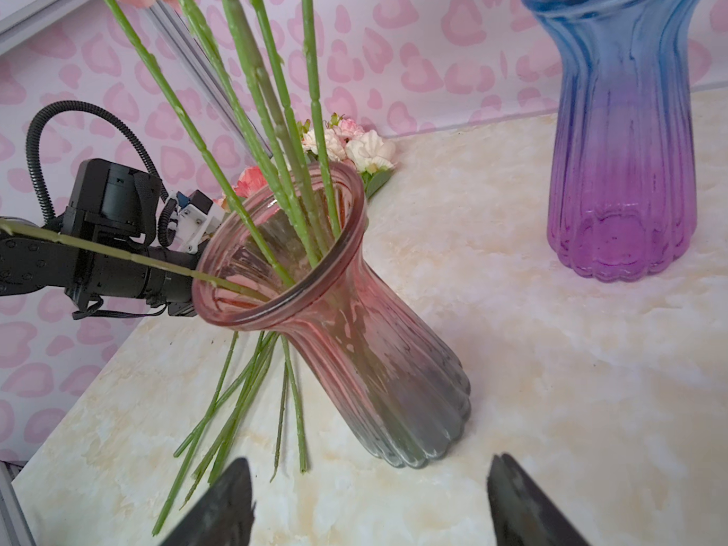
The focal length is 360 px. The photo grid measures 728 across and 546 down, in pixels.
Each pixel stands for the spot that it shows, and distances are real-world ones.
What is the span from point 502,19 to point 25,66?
2.381 ft

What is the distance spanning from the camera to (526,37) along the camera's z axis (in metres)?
0.458

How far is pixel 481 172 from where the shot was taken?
47.0cm

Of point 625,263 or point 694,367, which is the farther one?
point 625,263

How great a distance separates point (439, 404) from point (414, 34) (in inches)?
19.54

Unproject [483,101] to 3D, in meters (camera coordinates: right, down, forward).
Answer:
(0.185, -0.248, 0.547)

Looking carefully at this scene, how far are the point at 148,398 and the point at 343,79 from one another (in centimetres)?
57.3

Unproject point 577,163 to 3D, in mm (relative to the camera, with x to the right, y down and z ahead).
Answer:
(148, -71, 245)

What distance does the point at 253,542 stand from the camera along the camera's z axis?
31.3cm

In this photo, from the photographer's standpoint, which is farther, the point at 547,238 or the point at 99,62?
the point at 99,62

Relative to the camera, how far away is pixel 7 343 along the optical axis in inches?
23.00

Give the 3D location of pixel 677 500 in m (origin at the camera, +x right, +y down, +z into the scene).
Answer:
(0.187, 0.127, 0.209)

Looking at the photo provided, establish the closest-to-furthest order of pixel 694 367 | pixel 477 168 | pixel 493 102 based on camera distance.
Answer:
pixel 694 367
pixel 477 168
pixel 493 102

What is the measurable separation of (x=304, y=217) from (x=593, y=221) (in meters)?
0.217

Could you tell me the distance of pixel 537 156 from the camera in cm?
43.8

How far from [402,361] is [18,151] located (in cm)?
71.3

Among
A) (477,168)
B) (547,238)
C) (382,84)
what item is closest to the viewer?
(547,238)

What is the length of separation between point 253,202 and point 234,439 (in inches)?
11.28

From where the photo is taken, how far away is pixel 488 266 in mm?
373

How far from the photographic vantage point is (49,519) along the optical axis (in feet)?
1.476

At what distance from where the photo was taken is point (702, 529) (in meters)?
0.198

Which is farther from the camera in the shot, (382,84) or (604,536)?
(382,84)

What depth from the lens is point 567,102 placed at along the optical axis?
23.1 centimetres
